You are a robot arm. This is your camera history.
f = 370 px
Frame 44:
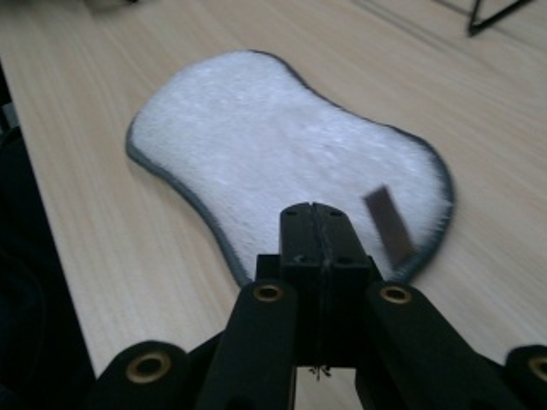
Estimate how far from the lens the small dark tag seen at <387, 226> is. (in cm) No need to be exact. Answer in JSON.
{"value_cm": 14}

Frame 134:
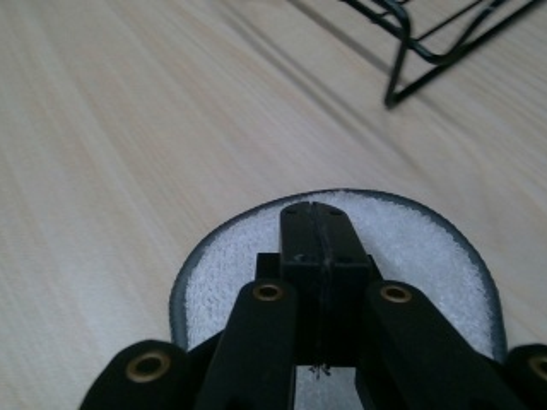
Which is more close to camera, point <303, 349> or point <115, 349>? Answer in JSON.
{"value": "point <303, 349>"}

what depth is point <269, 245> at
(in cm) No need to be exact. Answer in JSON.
{"value_cm": 12}

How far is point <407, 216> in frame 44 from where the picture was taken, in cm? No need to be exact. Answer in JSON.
{"value_cm": 14}

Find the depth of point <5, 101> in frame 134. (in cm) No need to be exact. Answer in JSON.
{"value_cm": 18}

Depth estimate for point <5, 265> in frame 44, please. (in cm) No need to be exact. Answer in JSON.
{"value_cm": 24}

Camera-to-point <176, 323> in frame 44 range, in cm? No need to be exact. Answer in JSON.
{"value_cm": 15}

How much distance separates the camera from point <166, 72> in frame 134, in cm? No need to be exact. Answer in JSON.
{"value_cm": 18}

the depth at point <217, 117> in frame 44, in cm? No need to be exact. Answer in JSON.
{"value_cm": 19}

